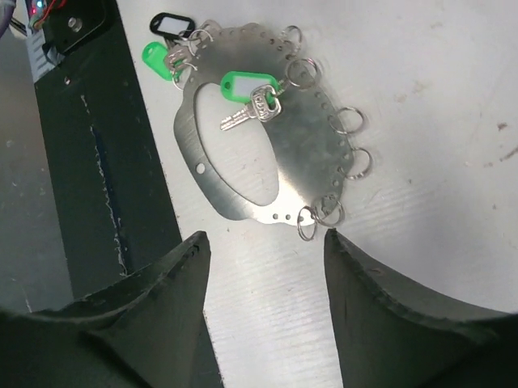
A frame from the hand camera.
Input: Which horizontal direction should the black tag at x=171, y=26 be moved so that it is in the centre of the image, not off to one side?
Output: Right
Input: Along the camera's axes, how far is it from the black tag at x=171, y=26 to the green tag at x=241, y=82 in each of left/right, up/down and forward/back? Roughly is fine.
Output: 7 cm right, 6 cm down, 4 cm back
